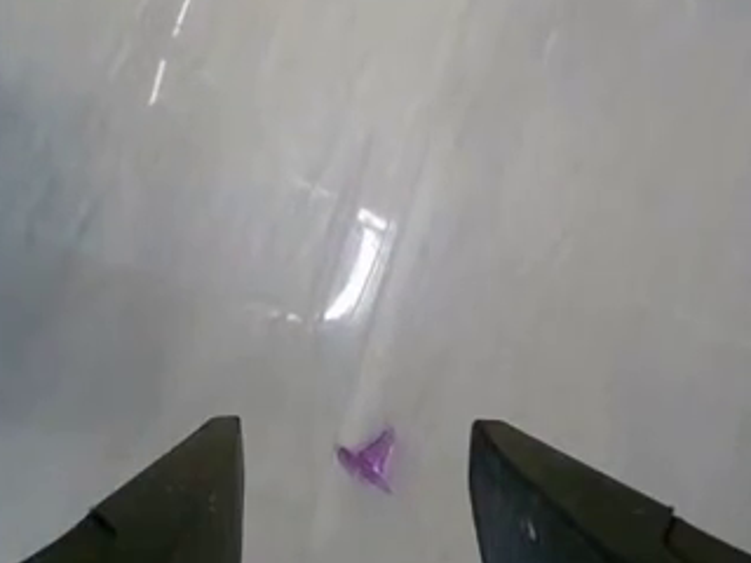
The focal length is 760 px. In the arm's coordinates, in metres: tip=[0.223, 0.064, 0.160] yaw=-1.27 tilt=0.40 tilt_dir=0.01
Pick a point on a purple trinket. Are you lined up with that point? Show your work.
Purple trinket: pixel (367, 458)
Spot straight below the gripper: (264, 387)
Offset right in the picture ≈ 0.038 m
Offset up in the picture ≈ -0.026 m
Picture right, in the arm's axes = (cos(yaw), sin(yaw)) = (cos(-1.27), sin(-1.27)) = (0.296, -0.955)
Picture up, in the arm's axes = (-sin(yaw), cos(yaw)) = (0.955, 0.296)
Move = offset right × picture right + offset up × picture up = 0.038 × (0.296, -0.955) + (-0.026) × (0.955, 0.296) = (-0.014, -0.044) m
Goal = tip + move = (0.223, 0.064) + (-0.014, -0.044) = (0.209, 0.020) m
Length of the move = √((-0.014)² + (-0.044)²) = 0.046 m
Lined up (within 0.02 m)? 0.046 ≥ 0.02, so no
